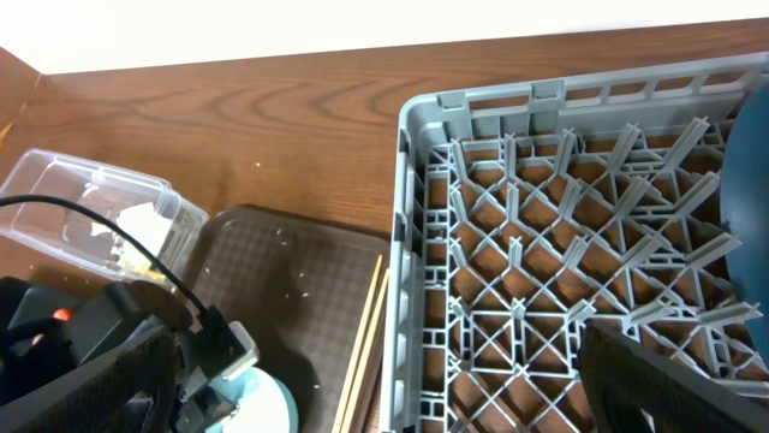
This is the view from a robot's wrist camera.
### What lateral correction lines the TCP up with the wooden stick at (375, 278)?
Maybe 0.8 centimetres left.

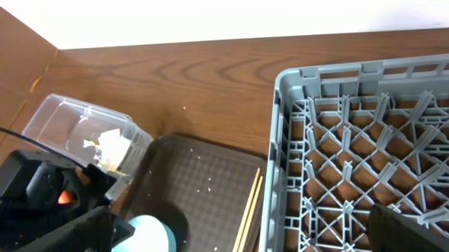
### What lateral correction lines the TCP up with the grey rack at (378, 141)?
Maybe 21.9 centimetres right.

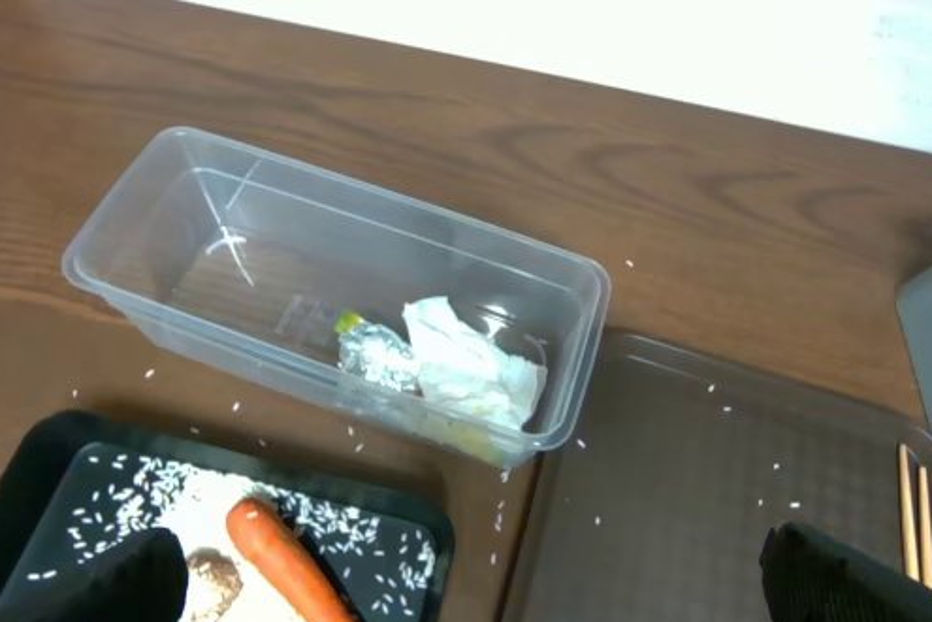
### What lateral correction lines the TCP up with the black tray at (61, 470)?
Maybe 27.0 centimetres left.

